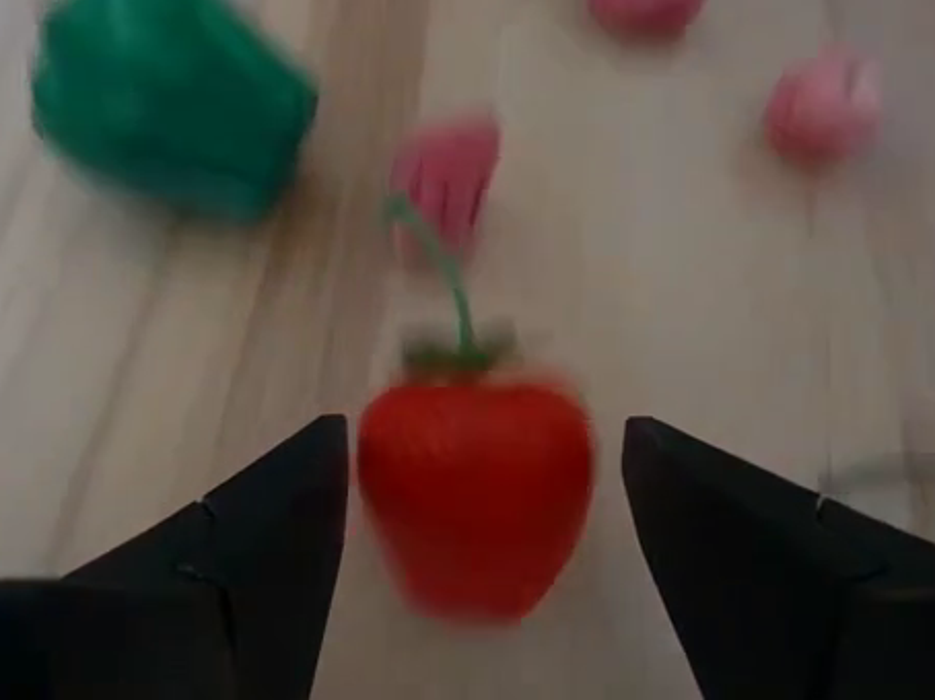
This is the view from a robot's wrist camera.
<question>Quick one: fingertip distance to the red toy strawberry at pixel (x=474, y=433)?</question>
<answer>~0.012 meters</answer>
